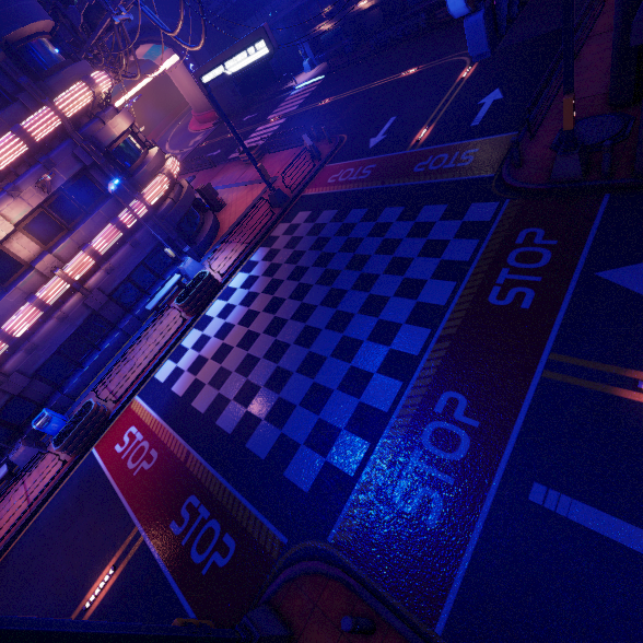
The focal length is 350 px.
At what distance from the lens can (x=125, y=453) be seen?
13.3 m

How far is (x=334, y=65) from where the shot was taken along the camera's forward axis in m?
33.5

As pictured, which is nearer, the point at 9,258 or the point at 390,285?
the point at 390,285

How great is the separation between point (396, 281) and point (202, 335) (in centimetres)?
905

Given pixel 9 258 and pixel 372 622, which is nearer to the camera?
pixel 372 622

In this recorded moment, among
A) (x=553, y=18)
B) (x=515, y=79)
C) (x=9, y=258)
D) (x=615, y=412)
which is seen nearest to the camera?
(x=615, y=412)

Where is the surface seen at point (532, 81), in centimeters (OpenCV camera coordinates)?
(926, -1058, 1570)

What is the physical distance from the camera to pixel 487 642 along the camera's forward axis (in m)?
5.84

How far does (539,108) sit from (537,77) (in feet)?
14.6

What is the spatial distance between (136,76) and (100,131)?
766 cm

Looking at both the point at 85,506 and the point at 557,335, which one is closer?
the point at 557,335

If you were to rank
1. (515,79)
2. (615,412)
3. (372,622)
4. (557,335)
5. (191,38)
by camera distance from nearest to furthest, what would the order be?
1. (372,622)
2. (615,412)
3. (557,335)
4. (515,79)
5. (191,38)

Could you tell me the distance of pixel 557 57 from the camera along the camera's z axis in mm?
13141

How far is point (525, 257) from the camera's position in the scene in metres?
10.1

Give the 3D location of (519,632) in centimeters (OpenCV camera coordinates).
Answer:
(318, 501, 575)

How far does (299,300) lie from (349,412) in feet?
18.7

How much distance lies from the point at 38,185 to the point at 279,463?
15.7 meters

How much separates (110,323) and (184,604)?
14430 millimetres

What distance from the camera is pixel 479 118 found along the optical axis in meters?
15.9

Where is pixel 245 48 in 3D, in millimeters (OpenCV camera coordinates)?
(-2860, -10218, 12994)

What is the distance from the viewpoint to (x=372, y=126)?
21138mm

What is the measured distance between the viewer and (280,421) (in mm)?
10653

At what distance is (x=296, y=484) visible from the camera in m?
9.12
